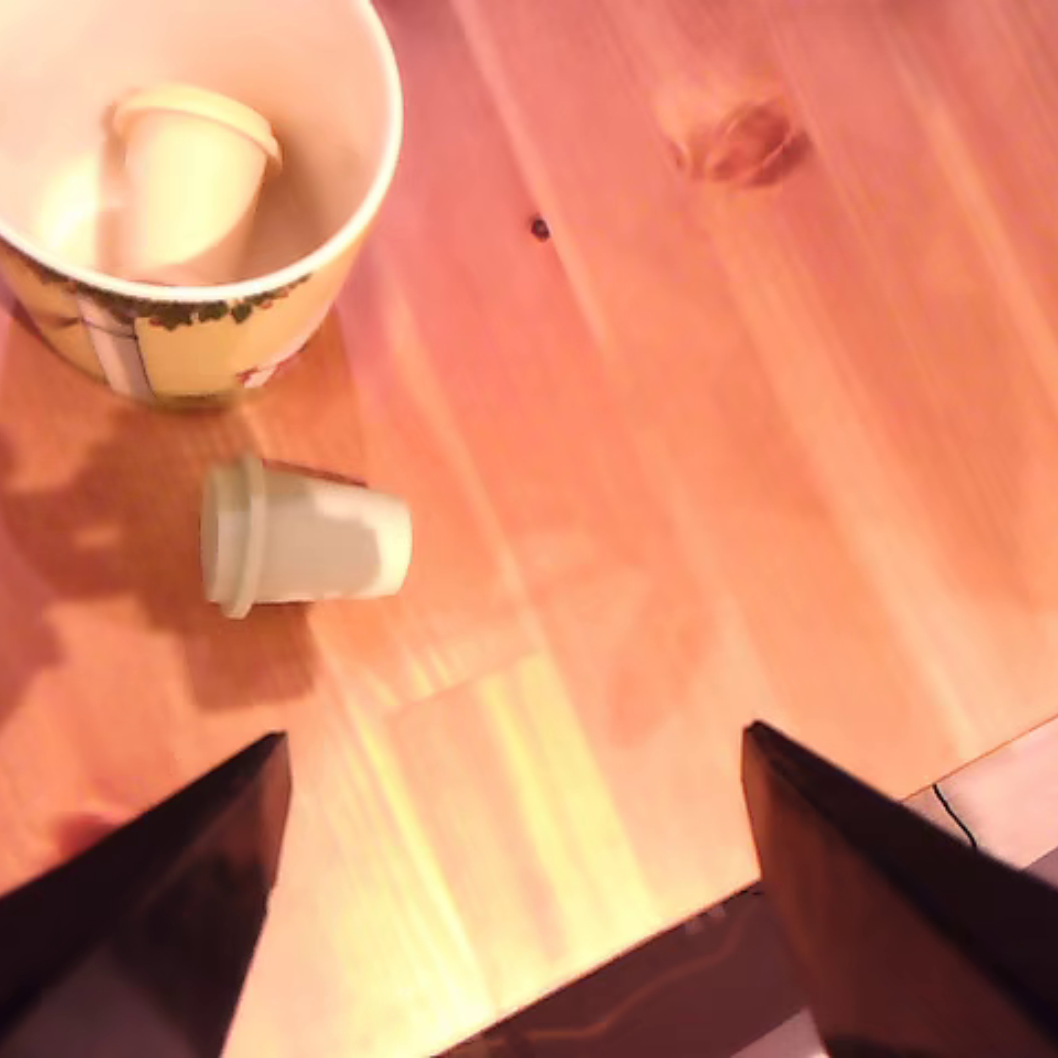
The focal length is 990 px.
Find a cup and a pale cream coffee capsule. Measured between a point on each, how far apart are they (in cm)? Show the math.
Cup: at (16, 82), depth ≈ 19.7 cm
Pale cream coffee capsule: at (197, 153), depth ≈ 21.7 cm
Offset across the image ≈ 3.1 cm
Depth offset = 21.7 − 19.7 = 2.0 cm
Total distance = √(offset across the image² + depth offset²) = √(3.1² + 2.0²) = 3.7 cm
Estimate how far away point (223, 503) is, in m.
0.209
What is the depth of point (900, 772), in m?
0.271
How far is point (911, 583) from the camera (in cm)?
28.3
